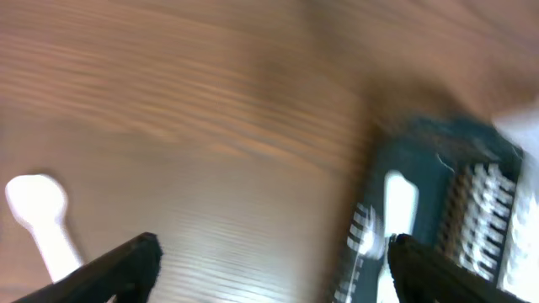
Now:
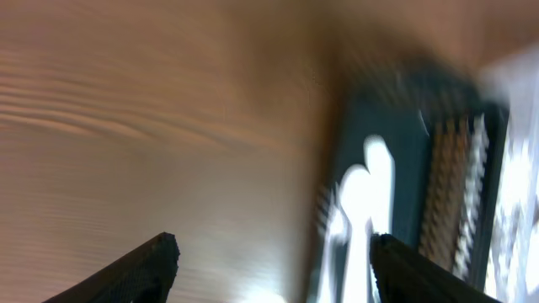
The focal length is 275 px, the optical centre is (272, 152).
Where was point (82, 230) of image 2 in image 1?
[122, 222]
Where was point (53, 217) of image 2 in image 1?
[97, 206]
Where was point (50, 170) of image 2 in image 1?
[103, 162]
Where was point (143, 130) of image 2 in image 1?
[195, 139]
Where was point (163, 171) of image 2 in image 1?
[207, 179]
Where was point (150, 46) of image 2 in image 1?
[214, 66]
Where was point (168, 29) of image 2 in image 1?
[233, 53]
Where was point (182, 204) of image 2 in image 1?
[219, 212]
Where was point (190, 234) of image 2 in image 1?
[222, 241]
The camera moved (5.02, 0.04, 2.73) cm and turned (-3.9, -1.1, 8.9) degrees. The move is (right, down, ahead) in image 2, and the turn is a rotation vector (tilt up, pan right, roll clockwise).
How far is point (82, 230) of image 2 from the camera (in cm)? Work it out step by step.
Match in image 1: (122, 222)
Lens distortion: small
With the camera's turn undone = (122, 222) rotated by (3.9, 1.1, -8.9) degrees = (142, 223)
Parallax in x = 142 - 82 = 60 px
Pixels from centre = 142 - 272 = -130 px
Depth = (focal length × move right - pixels from centre × move ahead) / parallax = (275 × 5.02 - (-130) × 2.73) / 60 = (1380.5 - (-354.9)) / 60 = 1735.4 / 60 = 28.9 cm
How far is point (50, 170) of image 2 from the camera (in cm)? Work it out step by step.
Match in image 1: (103, 162)
Lens distortion: small
With the camera's turn undone = (103, 162) rotated by (3.9, 1.1, -8.9) degrees = (113, 169)
Parallax in x = 113 - 50 = 63 px
Pixels from centre = 113 - 272 = -159 px
Depth = (focal length × move right - pixels from centre × move ahead) / parallax = (275 × 5.02 - (-159) × 2.73) / 63 = (1380.5 - (-434.07)) / 63 = 1814.57 / 63 = 28.8 cm
